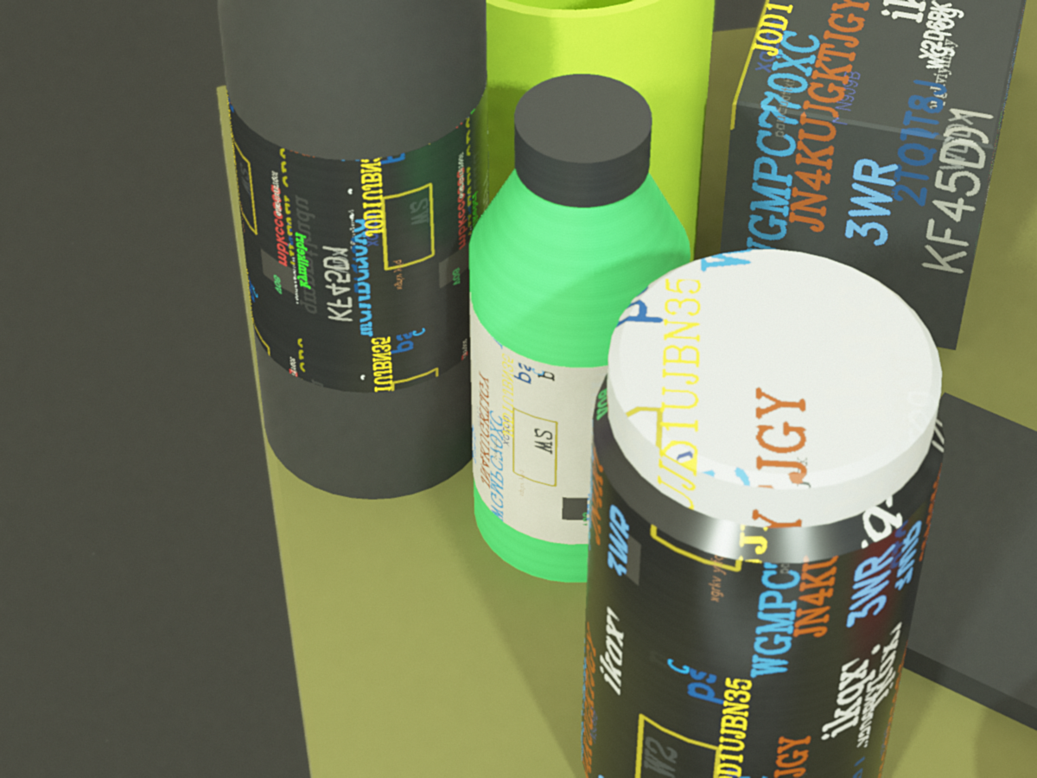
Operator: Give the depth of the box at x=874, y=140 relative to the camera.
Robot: From the viewpoint of this photo, the box at x=874, y=140 is 61.1cm away.
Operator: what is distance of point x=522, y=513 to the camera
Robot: Point x=522, y=513 appears at a camera distance of 58.7cm.
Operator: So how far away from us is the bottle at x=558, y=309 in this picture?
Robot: In this image, the depth of the bottle at x=558, y=309 is roughly 53.4cm.
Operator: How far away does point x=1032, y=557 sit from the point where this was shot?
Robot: From the viewpoint of this photo, point x=1032, y=557 is 59.6cm away.
